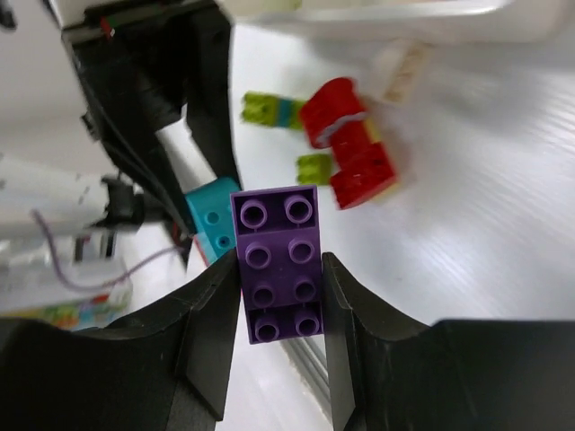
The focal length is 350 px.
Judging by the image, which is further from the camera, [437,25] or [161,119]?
[161,119]

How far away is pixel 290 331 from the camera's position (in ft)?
0.487

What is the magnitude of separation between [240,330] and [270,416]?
11.7cm

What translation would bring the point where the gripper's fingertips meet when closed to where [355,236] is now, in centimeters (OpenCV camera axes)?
(6.3, 0.4, 18.9)

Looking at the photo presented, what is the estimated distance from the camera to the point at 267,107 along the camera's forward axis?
34.0 cm

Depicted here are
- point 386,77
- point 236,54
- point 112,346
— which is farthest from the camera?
point 236,54

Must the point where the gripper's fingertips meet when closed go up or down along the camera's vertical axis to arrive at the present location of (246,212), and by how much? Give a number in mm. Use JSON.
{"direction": "up", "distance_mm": 19}

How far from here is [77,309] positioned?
2.778ft

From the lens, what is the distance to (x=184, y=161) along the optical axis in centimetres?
62.7

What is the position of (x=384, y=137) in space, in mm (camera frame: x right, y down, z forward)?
(78, -65, 306)

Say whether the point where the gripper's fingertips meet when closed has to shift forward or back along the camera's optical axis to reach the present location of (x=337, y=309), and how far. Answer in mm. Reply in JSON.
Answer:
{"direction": "back", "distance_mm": 64}

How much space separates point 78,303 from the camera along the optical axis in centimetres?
83.9

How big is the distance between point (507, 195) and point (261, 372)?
372 mm

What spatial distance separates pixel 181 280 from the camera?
0.667 m

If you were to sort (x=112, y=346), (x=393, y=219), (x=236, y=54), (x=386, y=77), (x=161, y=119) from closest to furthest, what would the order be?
(x=112, y=346) < (x=161, y=119) < (x=386, y=77) < (x=393, y=219) < (x=236, y=54)

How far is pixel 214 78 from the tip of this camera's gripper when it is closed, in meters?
0.118

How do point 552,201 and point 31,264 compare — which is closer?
point 552,201

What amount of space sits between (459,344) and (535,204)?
236mm

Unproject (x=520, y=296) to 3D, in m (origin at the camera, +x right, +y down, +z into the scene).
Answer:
(0.150, 0.056, 0.232)

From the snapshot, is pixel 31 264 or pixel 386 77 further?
pixel 31 264

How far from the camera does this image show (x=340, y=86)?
0.290 meters

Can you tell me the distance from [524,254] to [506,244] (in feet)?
0.040

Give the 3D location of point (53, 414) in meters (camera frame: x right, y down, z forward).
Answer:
(-0.027, 0.022, 0.038)

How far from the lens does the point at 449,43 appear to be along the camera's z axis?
0.255m

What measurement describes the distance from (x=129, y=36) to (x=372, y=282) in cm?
26.4

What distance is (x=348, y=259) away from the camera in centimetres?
34.6

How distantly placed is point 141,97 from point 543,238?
0.823 feet
